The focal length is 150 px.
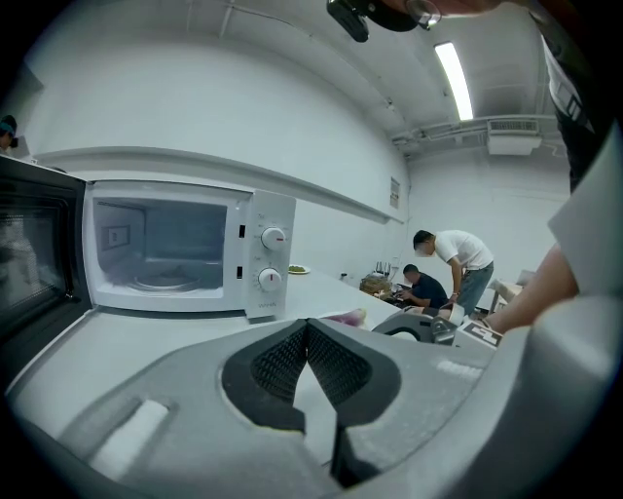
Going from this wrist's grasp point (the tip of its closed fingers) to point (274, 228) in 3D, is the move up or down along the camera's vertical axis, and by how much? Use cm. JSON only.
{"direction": "up", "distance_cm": 8.6}

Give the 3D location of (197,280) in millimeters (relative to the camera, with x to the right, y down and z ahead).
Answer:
(-237, 69, 264)

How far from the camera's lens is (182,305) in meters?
0.219

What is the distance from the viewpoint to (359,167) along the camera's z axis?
1835 mm

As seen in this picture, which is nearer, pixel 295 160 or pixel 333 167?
pixel 295 160

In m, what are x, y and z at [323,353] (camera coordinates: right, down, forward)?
(0.009, 0.067, 0.081)

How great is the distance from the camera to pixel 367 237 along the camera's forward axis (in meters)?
2.304

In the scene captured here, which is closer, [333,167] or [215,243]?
[215,243]

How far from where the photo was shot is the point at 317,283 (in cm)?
57.9

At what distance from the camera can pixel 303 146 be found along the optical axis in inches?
52.91

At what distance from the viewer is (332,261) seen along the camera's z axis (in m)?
1.953

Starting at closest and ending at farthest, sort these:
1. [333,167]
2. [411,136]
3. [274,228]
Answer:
[274,228] < [333,167] < [411,136]

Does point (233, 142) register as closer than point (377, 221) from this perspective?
Yes

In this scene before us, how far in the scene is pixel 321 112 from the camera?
1.391 meters

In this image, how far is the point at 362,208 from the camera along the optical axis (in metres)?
2.147

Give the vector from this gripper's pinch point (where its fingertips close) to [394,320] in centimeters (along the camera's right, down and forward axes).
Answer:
(11.9, 5.5, 7.9)

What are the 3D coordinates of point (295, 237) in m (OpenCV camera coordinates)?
(-0.151, -0.113, 1.597)

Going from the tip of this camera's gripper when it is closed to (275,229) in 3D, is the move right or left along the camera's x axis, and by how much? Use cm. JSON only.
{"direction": "left", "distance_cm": 6.5}

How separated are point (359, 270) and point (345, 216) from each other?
937 millimetres

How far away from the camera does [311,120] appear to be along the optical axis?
1343mm

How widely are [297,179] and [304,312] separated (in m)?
1.367

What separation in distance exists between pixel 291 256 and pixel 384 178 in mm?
2023

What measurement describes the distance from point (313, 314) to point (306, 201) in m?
1.441

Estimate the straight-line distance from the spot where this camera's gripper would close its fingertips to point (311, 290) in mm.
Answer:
383

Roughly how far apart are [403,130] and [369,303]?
3.191 m

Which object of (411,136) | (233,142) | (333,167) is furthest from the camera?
(411,136)

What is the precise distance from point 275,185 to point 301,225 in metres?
0.503
